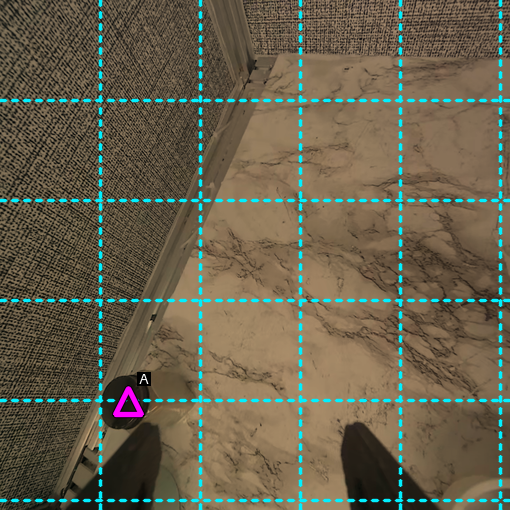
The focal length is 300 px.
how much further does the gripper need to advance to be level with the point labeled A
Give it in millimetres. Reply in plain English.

118 mm or so.

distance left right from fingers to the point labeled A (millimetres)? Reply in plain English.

About 102 mm left, I think.

